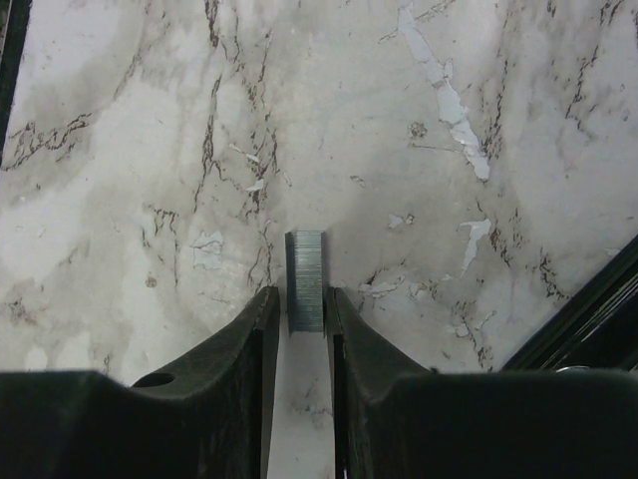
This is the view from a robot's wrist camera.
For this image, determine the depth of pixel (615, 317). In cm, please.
13.1
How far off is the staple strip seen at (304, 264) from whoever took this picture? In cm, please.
15.1
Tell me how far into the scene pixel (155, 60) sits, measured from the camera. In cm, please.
15.2
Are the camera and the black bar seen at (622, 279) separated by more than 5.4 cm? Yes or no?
Yes.
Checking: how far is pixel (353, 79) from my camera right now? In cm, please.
14.4
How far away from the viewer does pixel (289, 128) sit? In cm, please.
14.9
